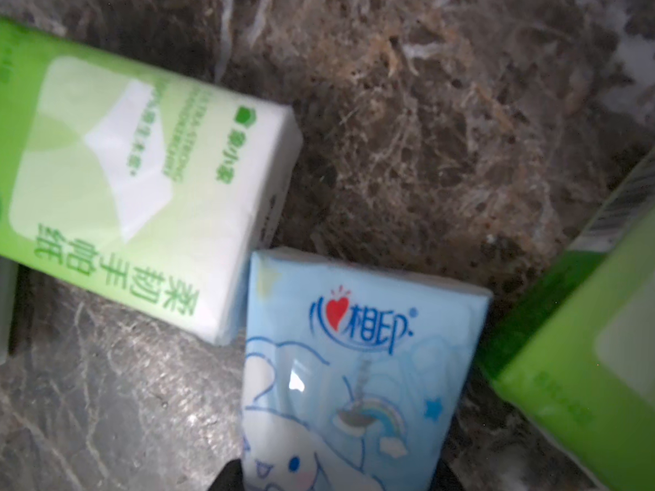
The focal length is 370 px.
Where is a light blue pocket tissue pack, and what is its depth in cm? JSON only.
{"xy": [356, 379], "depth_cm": 7.5}
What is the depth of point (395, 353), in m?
0.074
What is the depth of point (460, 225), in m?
0.103
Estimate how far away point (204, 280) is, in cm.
8.1
